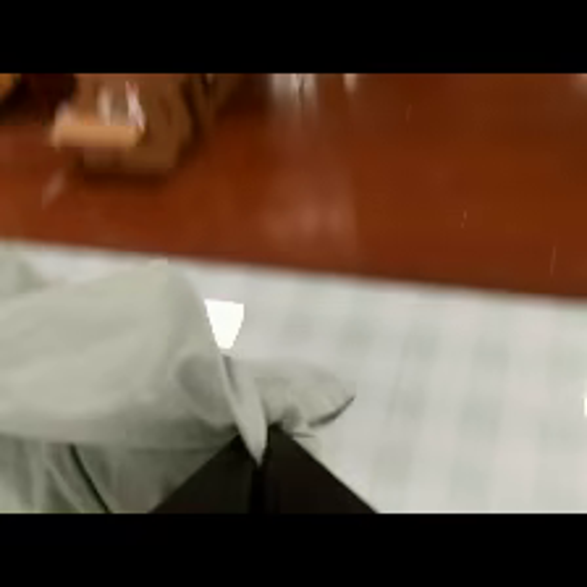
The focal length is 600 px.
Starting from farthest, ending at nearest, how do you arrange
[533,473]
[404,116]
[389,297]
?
1. [404,116]
2. [389,297]
3. [533,473]

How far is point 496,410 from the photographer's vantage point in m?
0.639

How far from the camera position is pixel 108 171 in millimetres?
1101

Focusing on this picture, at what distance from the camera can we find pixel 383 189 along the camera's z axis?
0.909 m

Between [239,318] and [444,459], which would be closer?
[444,459]

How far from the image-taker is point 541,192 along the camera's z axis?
0.834 metres

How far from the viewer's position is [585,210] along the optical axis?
79.4cm

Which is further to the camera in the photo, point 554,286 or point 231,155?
point 231,155

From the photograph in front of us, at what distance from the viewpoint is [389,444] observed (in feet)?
2.110

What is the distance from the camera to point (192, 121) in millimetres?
1100

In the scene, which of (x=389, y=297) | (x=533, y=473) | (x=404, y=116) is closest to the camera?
(x=533, y=473)

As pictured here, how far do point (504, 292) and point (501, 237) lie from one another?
99mm

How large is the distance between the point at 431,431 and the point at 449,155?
19.07 inches

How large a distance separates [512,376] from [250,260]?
0.388 m

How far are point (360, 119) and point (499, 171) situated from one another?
0.883 ft

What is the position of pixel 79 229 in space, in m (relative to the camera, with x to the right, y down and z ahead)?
(-0.291, -0.164, 1.002)

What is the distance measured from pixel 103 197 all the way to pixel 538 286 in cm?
70.6

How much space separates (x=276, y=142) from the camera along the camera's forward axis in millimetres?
1044

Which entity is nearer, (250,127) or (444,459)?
(444,459)

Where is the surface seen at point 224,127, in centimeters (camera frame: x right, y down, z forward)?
(-5.6, -36.9, 110.8)

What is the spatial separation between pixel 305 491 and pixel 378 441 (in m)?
0.527

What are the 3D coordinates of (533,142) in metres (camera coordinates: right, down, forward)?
(0.418, -0.277, 0.905)

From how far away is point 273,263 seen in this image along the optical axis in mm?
857
